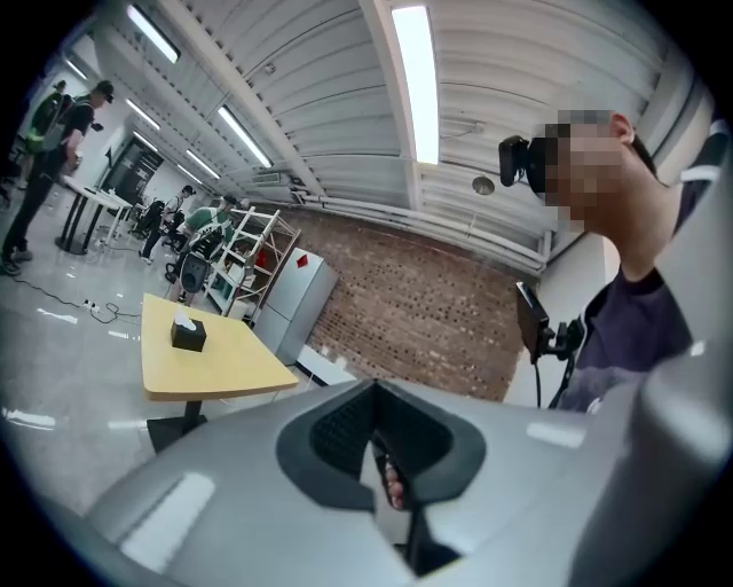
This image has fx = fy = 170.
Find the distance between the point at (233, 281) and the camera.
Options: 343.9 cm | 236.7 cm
236.7 cm
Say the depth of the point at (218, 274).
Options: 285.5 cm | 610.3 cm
285.5 cm
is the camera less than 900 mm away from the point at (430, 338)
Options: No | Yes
No
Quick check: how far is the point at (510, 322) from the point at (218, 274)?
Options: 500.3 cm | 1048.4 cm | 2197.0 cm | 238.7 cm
500.3 cm
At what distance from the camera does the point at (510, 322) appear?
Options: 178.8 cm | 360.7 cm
178.8 cm
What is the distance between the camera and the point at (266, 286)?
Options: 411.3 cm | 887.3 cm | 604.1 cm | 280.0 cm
280.0 cm
